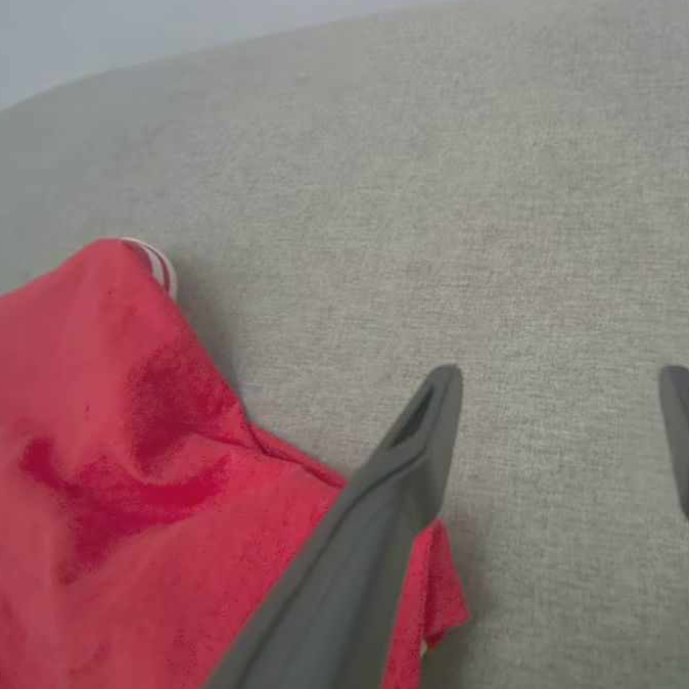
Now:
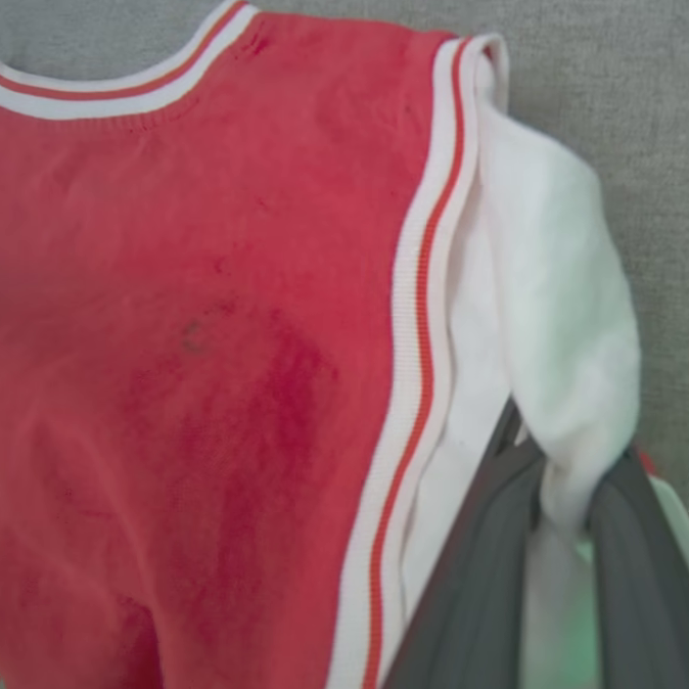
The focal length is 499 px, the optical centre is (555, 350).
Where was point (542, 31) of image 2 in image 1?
[665, 182]
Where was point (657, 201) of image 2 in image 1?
out of view
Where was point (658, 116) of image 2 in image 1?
out of view
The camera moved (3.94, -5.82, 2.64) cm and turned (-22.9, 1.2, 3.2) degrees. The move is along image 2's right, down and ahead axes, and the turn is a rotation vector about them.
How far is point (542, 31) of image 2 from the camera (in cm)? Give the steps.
Same point in image 1: (665, 182)
Lens distortion: small
With the camera's turn undone = (665, 182) rotated by (22.9, -1.2, -3.2) degrees = (663, -98)
Disparity in y = -98 − 31 = -129 px
Pixels from centre = -98 − 350 = -448 px
Depth = (focal length × move down − pixels from centre × move ahead) ÷ disparity = (499 × (-5.82) − (-448) × 2.64) ÷ (-129) = (-2904.18 − (-1182.72)) ÷ (-129) = -1721.46 ÷ (-129) = 13.3 cm
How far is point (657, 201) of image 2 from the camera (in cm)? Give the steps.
Same point in image 1: out of view, so can't triangulate
Estimated depth ≈ 12.8 cm
